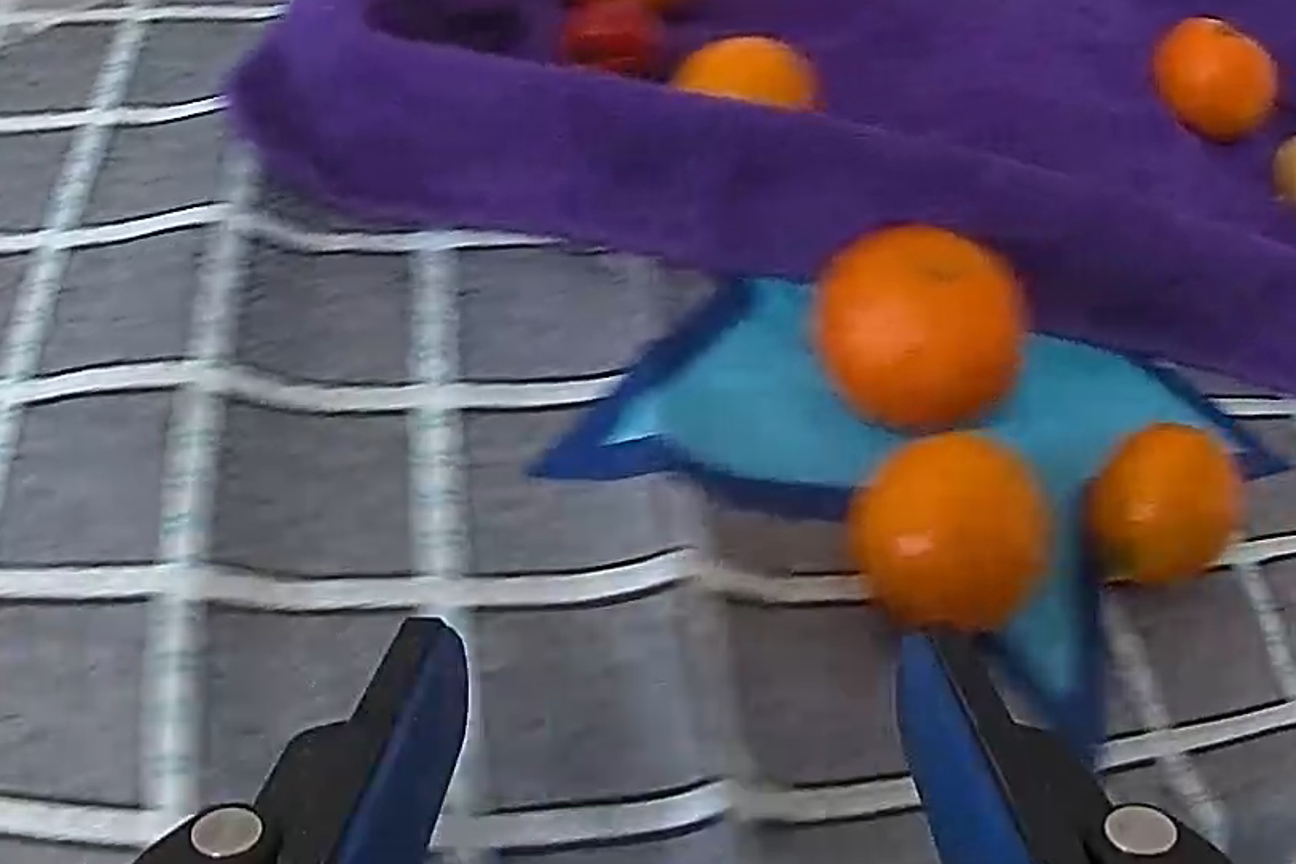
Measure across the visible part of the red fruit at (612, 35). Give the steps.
True size ≈ 2.4 cm
Edges: (561, 32), (663, 39)
Size in pixels = √((663 - 561)² + (39 - 32)²) = 102 px
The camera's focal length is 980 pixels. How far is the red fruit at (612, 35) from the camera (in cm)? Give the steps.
Distance = focal length × true size / size in pixels = 980 × 2.4 / 102 = 23.1 cm
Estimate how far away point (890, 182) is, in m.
0.19
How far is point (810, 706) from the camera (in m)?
0.15
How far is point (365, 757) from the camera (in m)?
0.08
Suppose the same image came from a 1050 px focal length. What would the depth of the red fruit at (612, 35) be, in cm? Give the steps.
Distance = focal length × true size / size in pixels = 1050 × 2.4 / 102 = 24.7 cm
